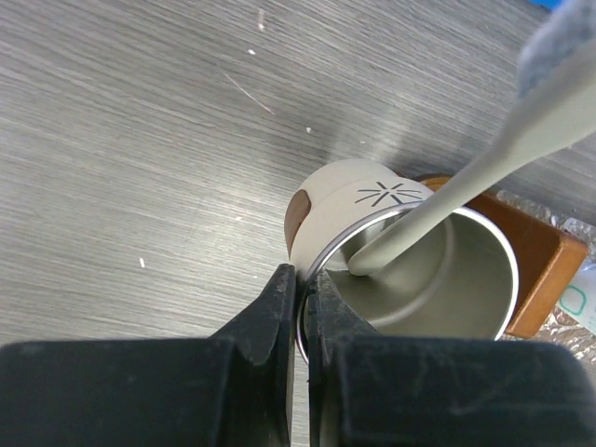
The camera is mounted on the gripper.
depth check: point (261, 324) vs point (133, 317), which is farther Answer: point (133, 317)
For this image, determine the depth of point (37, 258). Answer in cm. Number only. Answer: 25.3
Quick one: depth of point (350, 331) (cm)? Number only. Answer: 8.3
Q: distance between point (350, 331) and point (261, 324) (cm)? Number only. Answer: 2.0
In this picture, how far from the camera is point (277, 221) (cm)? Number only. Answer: 27.1
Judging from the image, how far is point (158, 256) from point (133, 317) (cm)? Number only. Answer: 5.0
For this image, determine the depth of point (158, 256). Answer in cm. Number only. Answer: 26.6
